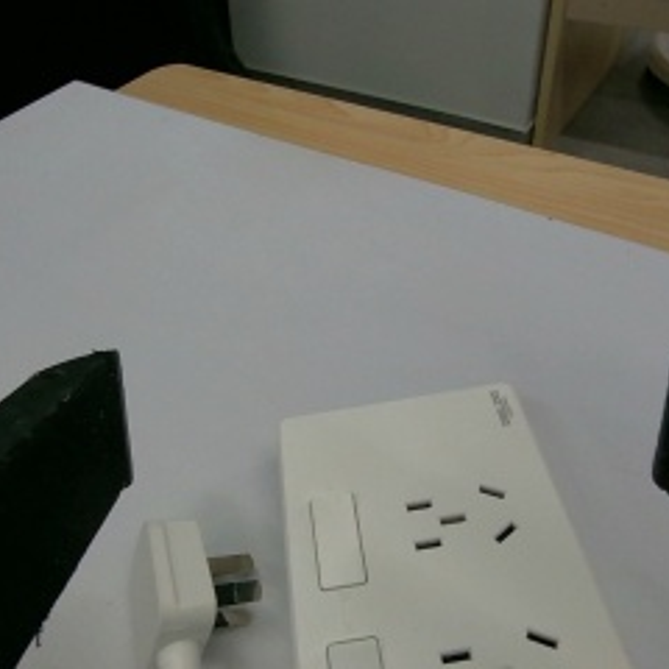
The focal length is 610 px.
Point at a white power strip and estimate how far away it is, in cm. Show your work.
Position in the image: (441, 572)
Endpoints: (287, 550), (570, 525)
Size in pixels = √((570 − 287)² + (550 − 525)²) = 284 px
True size ≈ 8.5 cm
Distance = focal length × true size ÷ size in pixels = 610 × 8.5 ÷ 284 = 18.3 cm
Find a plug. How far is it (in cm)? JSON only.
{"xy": [193, 589], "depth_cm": 16.7}
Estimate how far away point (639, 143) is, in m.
1.437
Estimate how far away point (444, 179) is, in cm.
38.7
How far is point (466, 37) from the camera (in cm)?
132.5
